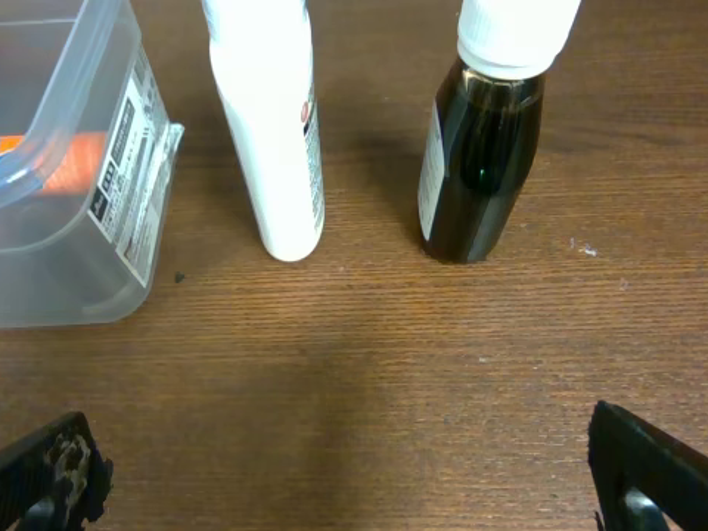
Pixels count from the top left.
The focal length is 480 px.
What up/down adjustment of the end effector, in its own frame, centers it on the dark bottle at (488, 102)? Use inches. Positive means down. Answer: -2.2
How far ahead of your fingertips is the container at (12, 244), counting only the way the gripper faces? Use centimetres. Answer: 5.9
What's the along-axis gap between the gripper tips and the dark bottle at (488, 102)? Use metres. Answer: 0.081
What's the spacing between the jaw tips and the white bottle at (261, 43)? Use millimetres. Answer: 102
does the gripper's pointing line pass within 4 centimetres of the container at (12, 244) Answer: No
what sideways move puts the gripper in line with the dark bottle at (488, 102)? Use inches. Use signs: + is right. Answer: +2.0
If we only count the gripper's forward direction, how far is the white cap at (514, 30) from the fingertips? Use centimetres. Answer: 6.9
